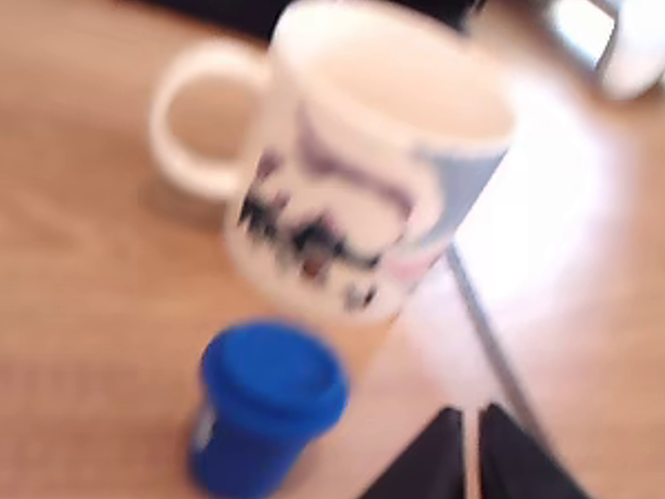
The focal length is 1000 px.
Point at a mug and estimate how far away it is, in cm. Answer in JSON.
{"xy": [360, 149], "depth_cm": 28.8}
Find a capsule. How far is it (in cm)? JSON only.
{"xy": [258, 411], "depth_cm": 23.6}
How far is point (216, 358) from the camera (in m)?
0.242
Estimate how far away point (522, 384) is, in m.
0.348
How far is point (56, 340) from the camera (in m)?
0.280
